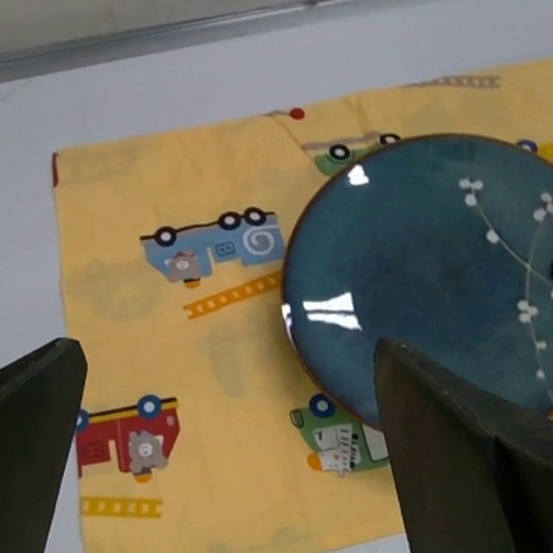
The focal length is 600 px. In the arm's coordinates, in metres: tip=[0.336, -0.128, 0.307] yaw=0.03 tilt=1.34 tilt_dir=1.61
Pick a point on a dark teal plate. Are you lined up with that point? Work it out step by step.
Dark teal plate: pixel (427, 245)
Spot straight below the gripper: (261, 493)
Gap right in the image ≈ 0.126 m
Gap up in the image ≈ 0.163 m
Image right, in the arm's axes = (cos(yaw), sin(yaw)) = (cos(0.03), sin(0.03)) = (1.000, 0.030)
Image up, in the arm's axes = (-sin(yaw), cos(yaw)) = (-0.030, 1.000)
Move = gap right * image right + gap up * image up = 0.126 * (1.000, 0.030) + 0.163 * (-0.030, 1.000) = (0.121, 0.167) m
Target = tip + move = (0.336, -0.128) + (0.121, 0.167) = (0.457, 0.039) m
Length of the move = sqrt(0.121^2 + 0.167^2) = 0.206 m
Lined up (within 0.02 m)? 0.206 >= 0.02, so no
